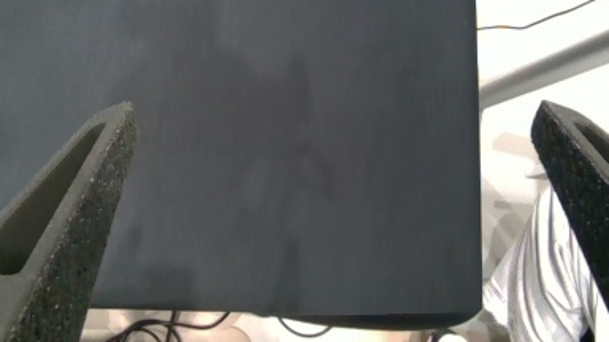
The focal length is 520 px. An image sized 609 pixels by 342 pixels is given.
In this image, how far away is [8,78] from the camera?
30.9 cm

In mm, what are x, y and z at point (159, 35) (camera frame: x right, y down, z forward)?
(-99, -92, 341)

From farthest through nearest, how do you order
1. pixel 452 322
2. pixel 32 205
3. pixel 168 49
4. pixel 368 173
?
pixel 452 322 → pixel 368 173 → pixel 168 49 → pixel 32 205

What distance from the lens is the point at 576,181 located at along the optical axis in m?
0.11

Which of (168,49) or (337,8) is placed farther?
(337,8)

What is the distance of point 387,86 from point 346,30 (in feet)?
0.17

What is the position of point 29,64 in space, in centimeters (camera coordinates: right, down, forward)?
(-17.3, -6.7, 31.3)

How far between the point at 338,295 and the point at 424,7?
0.23 meters

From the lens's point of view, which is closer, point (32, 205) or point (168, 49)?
point (32, 205)

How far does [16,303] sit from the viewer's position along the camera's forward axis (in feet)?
0.24

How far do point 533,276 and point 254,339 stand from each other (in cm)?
56.8

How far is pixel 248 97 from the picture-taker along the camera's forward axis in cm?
35.6

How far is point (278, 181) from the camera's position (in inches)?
13.98

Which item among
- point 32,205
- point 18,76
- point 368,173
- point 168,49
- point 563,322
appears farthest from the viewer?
point 563,322

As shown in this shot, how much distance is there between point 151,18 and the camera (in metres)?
0.34

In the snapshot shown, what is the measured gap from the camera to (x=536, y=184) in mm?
1332

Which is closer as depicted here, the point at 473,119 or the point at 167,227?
the point at 167,227

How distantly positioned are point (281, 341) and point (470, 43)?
871 mm

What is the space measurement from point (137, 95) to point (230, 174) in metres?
0.08

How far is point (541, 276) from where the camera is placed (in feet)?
2.86

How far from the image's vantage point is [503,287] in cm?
100.4

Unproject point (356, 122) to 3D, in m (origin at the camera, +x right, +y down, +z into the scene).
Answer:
(0.037, -0.036, 0.378)
